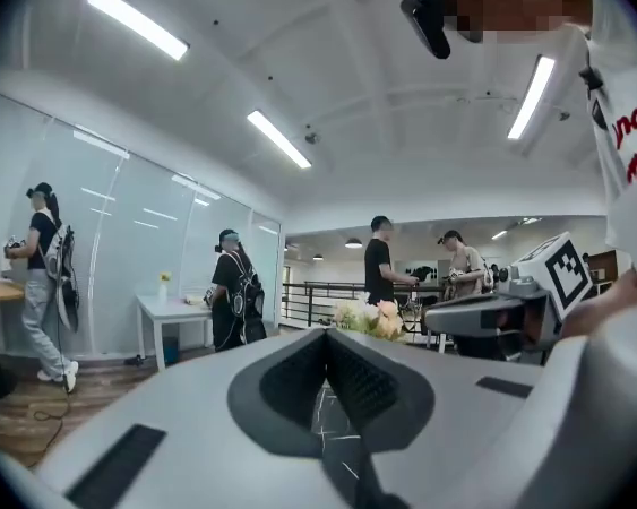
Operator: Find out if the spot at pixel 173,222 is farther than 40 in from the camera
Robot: Yes
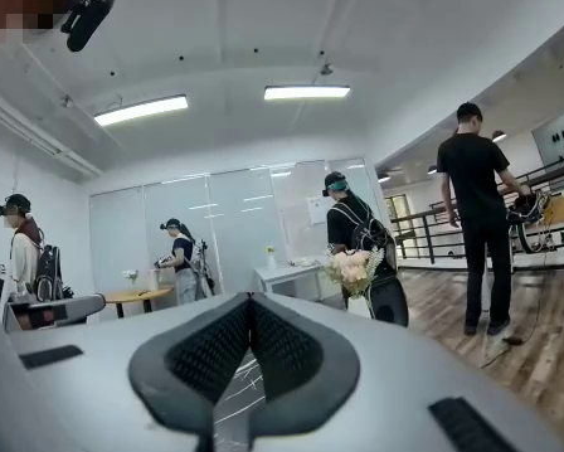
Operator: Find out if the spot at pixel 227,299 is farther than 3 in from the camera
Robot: Yes
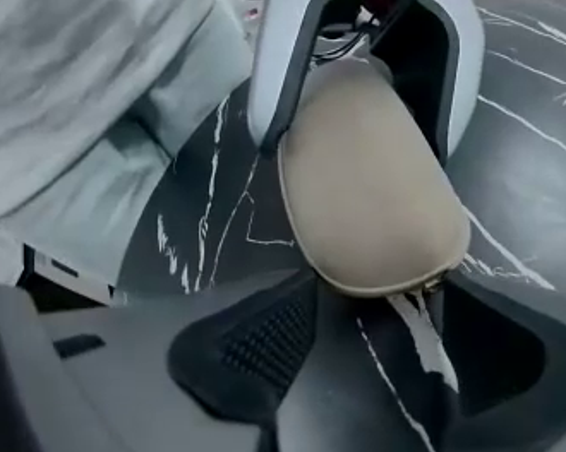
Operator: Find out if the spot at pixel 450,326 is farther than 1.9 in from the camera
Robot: Yes
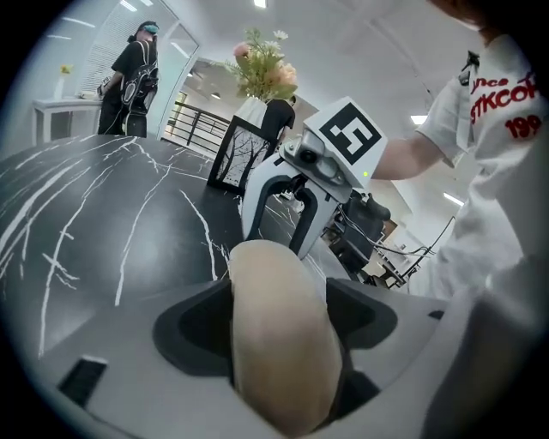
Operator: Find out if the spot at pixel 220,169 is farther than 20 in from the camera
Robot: No
